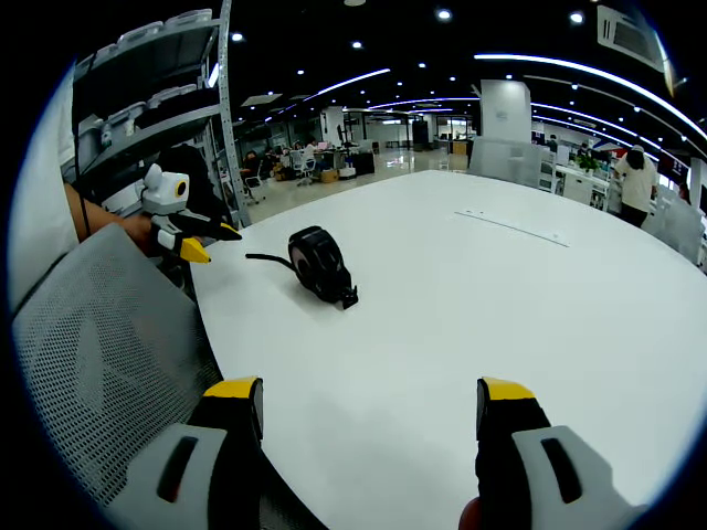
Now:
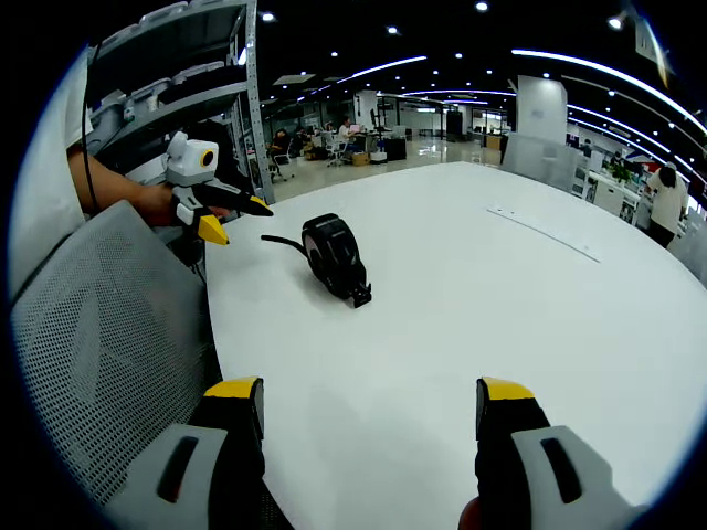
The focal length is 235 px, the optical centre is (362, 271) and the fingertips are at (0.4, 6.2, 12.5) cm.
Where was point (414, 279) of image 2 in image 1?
[396, 281]
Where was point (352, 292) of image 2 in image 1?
[340, 295]
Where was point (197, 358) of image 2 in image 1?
[195, 371]
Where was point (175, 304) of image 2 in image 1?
[169, 321]
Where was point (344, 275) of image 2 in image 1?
[331, 281]
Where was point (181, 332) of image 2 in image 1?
[178, 349]
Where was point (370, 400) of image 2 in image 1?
[365, 403]
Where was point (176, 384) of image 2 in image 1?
[177, 398]
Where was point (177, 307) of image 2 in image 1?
[172, 325]
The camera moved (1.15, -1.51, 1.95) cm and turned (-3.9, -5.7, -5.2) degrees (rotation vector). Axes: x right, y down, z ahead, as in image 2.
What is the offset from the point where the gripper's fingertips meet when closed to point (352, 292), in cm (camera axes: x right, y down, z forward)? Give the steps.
Match in image 1: (340, 295)
Lens distortion: small
With the camera's turn undone = (340, 295) rotated by (3.9, 5.7, 5.2) degrees = (362, 278)
Shift in y = 278 - 292 = -14 px
Pixels from centre = 278 - 271 = 7 px
Depth = (focal length * move down - pixels from centre * move ahead) / shift = (235 * (-1.51) - 7 * 1.95) / (-14) = (-354.85 - 13.65) / (-14) = -368.5 / (-14) = 26.3 cm
Right of the camera = (x - centre x) * depth / focal length = (352 - 362) * 26.3 / 235 = -1.1 cm
Down from the camera = (y - centre y) * depth / focal length = (292 - 271) * 26.3 / 235 = 2.4 cm
Offset = (right, down, depth) - fingertips = (-1.1, 2.4, 26.3) - (0.4, 6.2, 12.5) = (-1.5, -3.8, 13.8) cm
Between the fingers? no
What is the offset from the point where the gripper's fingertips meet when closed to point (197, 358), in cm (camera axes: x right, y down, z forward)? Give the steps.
Match in image 1: (195, 371)
Lens distortion: too large to triangulate
Depth ≈ 21.1 cm
Right of the camera ≈ -19.5 cm
Down from the camera ≈ 10.2 cm
Offset = (right, down, depth) - fingertips = (-19.5, 10.2, 21.1) - (0.4, 6.2, 12.5) = (-19.9, 4.0, 8.6) cm
Between the fingers? no
